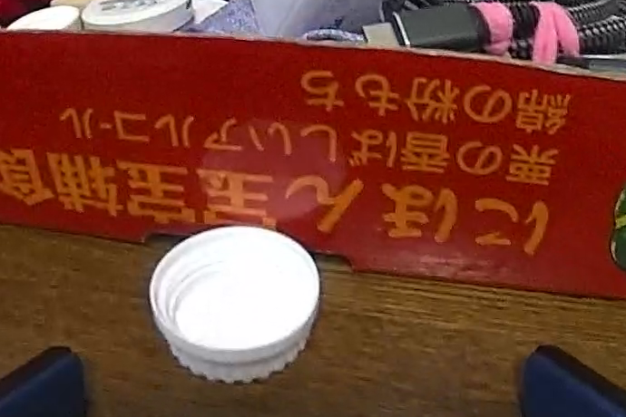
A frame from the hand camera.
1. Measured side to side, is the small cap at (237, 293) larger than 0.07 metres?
no
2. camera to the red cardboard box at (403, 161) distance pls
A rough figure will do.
Its depth is about 0.15 metres.
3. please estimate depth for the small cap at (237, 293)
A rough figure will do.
Roughly 0.16 metres.
